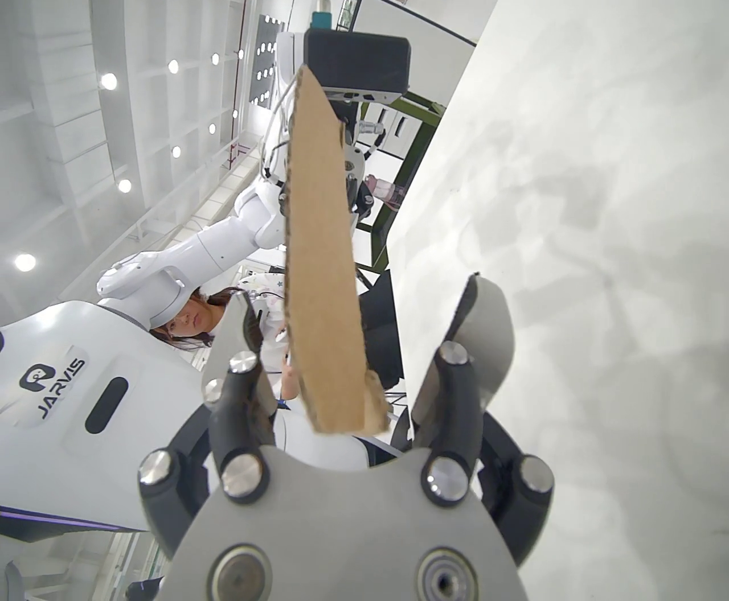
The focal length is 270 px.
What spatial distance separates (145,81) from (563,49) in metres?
5.71

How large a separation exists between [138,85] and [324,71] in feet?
18.40

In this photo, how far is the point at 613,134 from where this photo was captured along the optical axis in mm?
195

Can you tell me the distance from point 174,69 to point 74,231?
3.02 meters

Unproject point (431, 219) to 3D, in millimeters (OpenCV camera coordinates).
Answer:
(128, -122, 489)

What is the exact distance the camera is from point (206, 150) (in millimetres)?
5663

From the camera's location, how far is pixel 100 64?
10.833ft

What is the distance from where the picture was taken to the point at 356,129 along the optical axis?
10.46 inches

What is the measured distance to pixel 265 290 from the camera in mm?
1002

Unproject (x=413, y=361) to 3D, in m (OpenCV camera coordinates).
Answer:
(0.086, 0.122, 0.439)

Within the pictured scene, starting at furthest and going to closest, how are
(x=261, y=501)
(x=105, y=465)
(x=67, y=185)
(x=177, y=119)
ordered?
(x=177, y=119) → (x=67, y=185) → (x=105, y=465) → (x=261, y=501)

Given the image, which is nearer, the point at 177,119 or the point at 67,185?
the point at 67,185

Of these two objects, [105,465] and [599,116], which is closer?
[599,116]

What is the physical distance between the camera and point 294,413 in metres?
0.51

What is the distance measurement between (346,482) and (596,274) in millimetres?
227

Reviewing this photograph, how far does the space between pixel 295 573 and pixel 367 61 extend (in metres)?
0.22

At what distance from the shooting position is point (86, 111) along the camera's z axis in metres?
3.32

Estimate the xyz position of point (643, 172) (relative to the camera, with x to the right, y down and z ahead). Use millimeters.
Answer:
(194, -78, 169)

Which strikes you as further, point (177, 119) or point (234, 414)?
point (177, 119)

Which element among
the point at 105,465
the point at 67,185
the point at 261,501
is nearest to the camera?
the point at 261,501

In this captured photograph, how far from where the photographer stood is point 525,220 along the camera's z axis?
0.27 metres

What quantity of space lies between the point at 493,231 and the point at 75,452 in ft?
1.76

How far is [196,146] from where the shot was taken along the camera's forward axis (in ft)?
17.49
